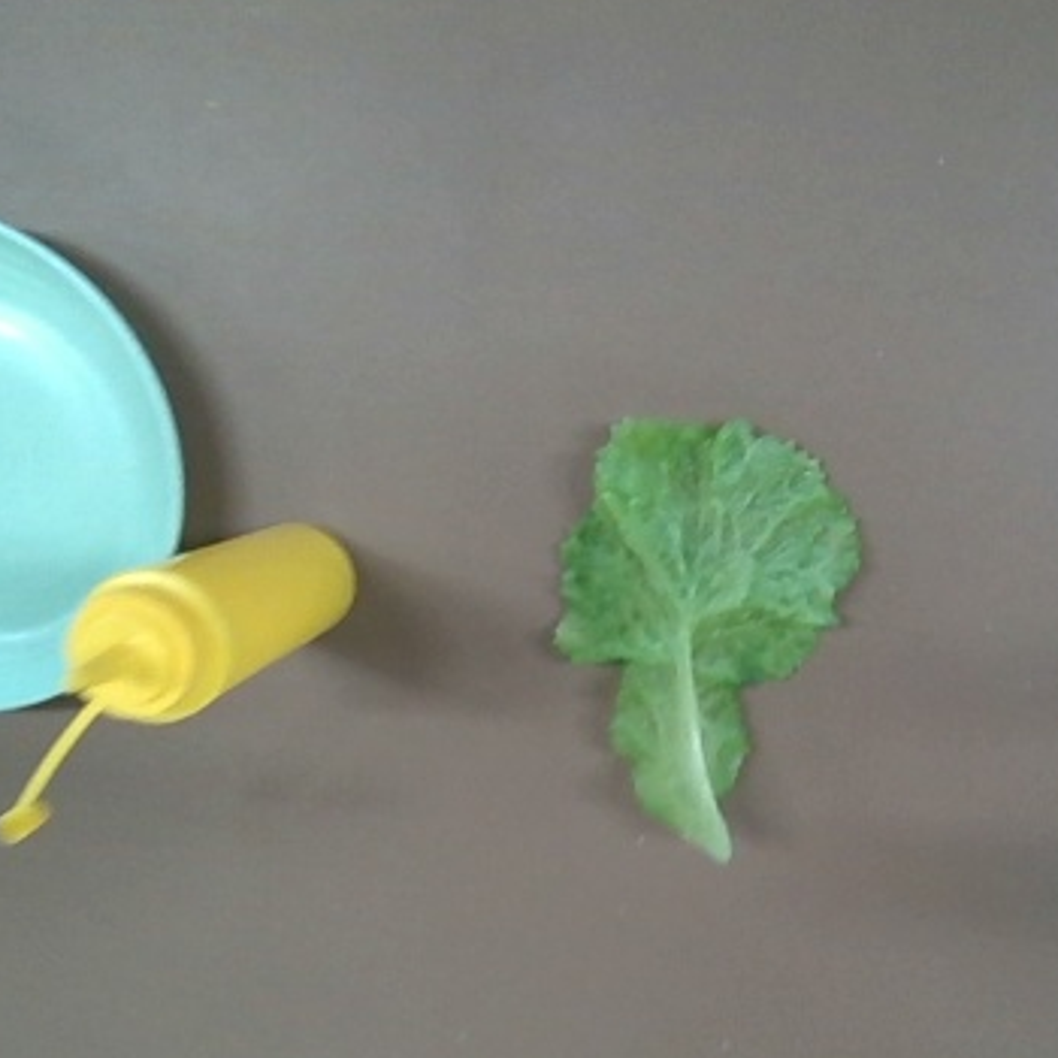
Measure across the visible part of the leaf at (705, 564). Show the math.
True span: about 13.9 cm
Opposite edges: (620, 751), (765, 435)
Span in pixels = sqrt((765 - 620)^2 + (751 - 435)^2) = 348 px
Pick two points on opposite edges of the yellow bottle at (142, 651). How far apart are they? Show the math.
True span: about 4.6 cm
Opposite edges: (97, 586), (186, 715)
Span in pixels = sqrt((186 - 97)^2 + (715 - 586)^2) = 157 px
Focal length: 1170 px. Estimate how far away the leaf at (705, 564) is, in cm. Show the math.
Distance = focal length * true span / span in pixels = 1170 * 13.9 / 348 = 46.7 cm
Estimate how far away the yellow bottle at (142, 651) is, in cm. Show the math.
Distance = focal length * true span / span in pixels = 1170 * 4.6 / 157 = 34.3 cm
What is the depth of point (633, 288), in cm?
45.2
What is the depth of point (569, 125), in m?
0.439
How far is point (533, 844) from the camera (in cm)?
51.3
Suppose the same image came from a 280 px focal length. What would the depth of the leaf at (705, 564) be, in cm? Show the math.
Distance = focal length * true span / span in pixels = 280 * 13.9 / 348 = 11.2 cm
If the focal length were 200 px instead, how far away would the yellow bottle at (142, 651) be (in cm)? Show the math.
Distance = focal length * true span / span in pixels = 200 * 4.6 / 157 = 5.9 cm
